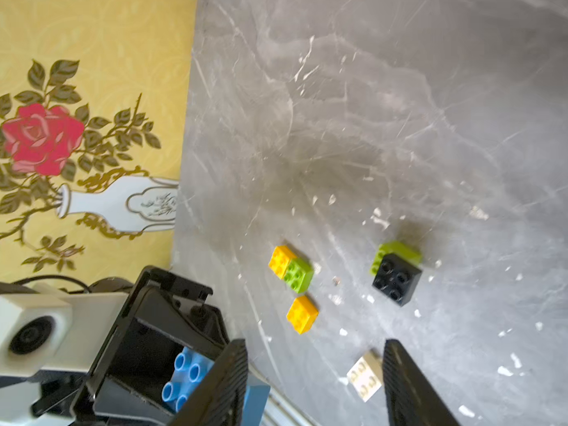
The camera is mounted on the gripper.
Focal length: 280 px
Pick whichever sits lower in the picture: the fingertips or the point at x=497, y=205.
The fingertips.
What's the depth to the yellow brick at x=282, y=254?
39.4 centimetres.
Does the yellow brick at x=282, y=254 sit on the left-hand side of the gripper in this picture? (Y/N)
Y.
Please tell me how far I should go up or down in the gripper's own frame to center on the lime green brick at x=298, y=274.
Down 16.3 centimetres.
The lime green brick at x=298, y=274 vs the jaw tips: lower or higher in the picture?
Higher.
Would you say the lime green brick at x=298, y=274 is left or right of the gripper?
Left.
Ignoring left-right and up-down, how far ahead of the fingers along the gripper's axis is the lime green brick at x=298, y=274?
22.4 centimetres.
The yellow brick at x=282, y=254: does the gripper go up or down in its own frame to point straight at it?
Down.
